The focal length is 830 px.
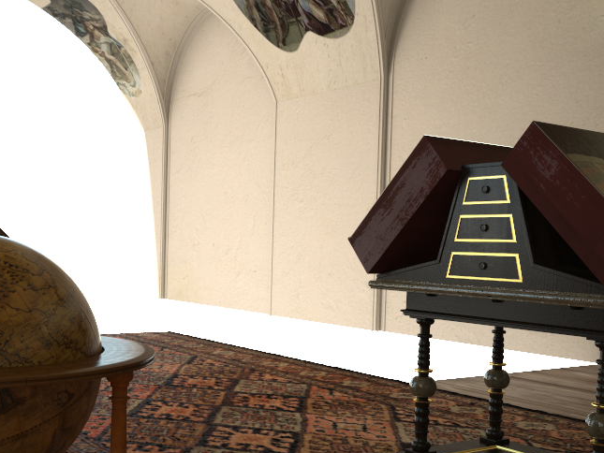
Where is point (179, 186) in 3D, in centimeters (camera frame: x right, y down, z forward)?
(-291, -94, 1973)

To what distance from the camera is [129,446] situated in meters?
5.34

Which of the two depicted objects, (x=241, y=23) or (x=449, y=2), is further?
(x=241, y=23)

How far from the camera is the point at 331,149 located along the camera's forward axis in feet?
49.0

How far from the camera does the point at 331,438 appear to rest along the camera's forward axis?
18.9 ft

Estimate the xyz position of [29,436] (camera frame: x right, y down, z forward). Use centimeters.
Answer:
(-85, 66, 255)

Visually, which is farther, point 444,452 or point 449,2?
point 449,2

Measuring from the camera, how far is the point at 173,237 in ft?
65.2

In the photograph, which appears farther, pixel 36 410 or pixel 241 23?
pixel 241 23

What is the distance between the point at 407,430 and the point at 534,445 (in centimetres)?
92

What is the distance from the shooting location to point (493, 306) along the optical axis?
4233mm

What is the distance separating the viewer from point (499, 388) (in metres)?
5.03

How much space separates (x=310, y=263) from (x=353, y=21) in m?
4.33

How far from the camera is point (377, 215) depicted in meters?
4.64

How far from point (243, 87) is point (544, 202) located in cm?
1428

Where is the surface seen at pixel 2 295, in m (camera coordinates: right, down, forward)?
(-0.92, 0.21, 2.54)

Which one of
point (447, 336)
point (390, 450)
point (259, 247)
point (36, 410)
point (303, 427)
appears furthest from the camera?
point (259, 247)

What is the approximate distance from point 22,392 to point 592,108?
381 inches

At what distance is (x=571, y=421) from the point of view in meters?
6.62

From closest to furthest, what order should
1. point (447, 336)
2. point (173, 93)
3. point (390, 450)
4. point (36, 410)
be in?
point (36, 410), point (390, 450), point (447, 336), point (173, 93)

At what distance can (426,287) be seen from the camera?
173 inches

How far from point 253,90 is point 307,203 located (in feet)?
10.5

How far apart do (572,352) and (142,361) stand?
9.15 m
